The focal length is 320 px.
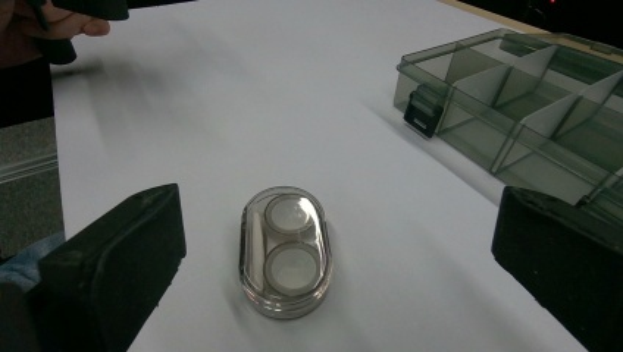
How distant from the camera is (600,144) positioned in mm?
202

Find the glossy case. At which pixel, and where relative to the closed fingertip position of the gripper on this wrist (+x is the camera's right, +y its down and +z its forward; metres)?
(287, 251), offset (-0.019, 0.027, 0.030)

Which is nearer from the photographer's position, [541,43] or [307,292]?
[307,292]

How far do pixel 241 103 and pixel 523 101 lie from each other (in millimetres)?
216

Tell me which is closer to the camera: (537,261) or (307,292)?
(537,261)

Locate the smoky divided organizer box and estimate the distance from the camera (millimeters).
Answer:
(529, 103), 229 millimeters

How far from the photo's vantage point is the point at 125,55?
1.065 feet

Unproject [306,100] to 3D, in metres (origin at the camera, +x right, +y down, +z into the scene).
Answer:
(-0.004, -0.063, 0.269)

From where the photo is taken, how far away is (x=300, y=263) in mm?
139

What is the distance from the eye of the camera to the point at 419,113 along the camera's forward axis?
22.9 cm

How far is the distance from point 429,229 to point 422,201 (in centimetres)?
2.0

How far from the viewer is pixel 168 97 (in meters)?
0.268

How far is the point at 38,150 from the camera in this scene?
1.158 meters

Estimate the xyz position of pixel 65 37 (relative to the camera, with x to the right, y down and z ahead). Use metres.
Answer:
(-0.203, -0.115, 0.263)

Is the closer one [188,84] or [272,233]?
[272,233]

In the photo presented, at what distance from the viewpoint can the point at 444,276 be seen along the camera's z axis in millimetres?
156

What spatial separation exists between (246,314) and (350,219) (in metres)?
0.074

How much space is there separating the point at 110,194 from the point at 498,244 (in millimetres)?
199

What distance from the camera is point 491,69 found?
0.721ft
